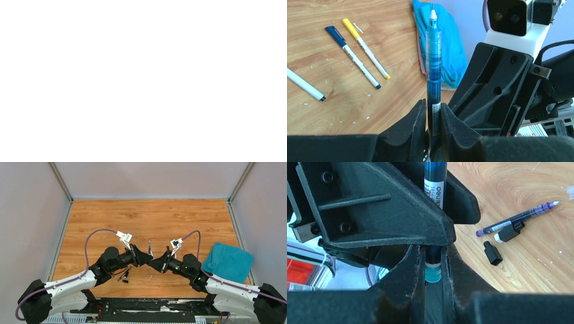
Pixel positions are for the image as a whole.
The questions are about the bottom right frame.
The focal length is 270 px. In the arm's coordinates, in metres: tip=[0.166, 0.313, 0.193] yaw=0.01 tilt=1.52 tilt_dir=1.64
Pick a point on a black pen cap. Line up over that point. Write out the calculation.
Black pen cap: pixel (492, 253)
Going straight down, the gripper lands at: (425, 242)
Error right in the picture ≈ -0.080 m, ignoring height (the point only appears right of the landing spot because of the viewpoint)
Error up in the picture ≈ 0.081 m, ignoring height (the point only appears below the landing spot because of the viewpoint)
Picture right, in the arm's axes = (cos(yaw), sin(yaw)) = (cos(0.01), sin(0.01)) = (1.000, 0.010)
Picture up, in the arm's axes = (-sin(yaw), cos(yaw)) = (-0.010, 1.000)
Move = error right × picture right + error up × picture up = -0.080 × (1.000, 0.010) + 0.081 × (-0.010, 1.000) = (-0.081, 0.080) m
Goal = tip + move = (0.166, 0.313) + (-0.081, 0.080) = (0.085, 0.393) m
Length of the move = √((-0.081)² + 0.080²) = 0.114 m
Lined up already (within 0.02 m)? 0.114 ≥ 0.02, so no
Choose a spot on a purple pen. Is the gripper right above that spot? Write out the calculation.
Purple pen: pixel (519, 219)
Going straight down, the gripper lands at: (425, 242)
Error right in the picture ≈ -0.036 m, ignoring height (the point only appears right of the landing spot because of the viewpoint)
Error up in the picture ≈ 0.111 m
Picture right, in the arm's axes = (cos(yaw), sin(yaw)) = (cos(0.01), sin(0.01)) = (1.000, 0.010)
Picture up, in the arm's axes = (-sin(yaw), cos(yaw)) = (-0.010, 1.000)
Move = error right × picture right + error up × picture up = -0.036 × (1.000, 0.010) + 0.111 × (-0.010, 1.000) = (-0.037, 0.111) m
Goal = tip + move = (0.166, 0.313) + (-0.037, 0.111) = (0.129, 0.424) m
Length of the move = √((-0.037)² + 0.111²) = 0.117 m
Lined up (within 0.02 m)? 0.117 ≥ 0.02, so no
